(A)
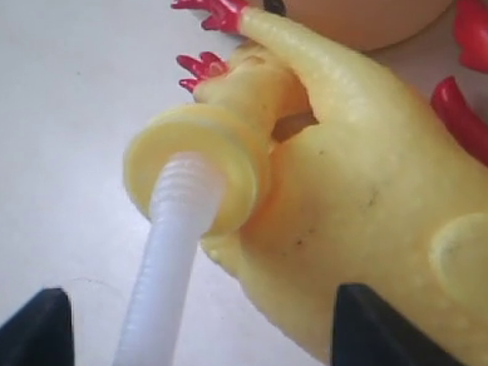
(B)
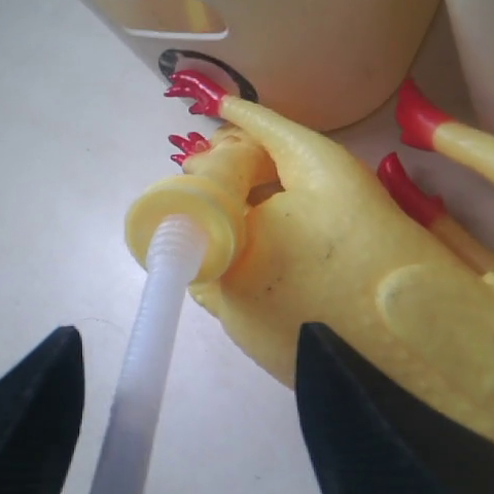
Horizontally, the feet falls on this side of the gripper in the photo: right
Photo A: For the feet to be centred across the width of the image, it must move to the left.
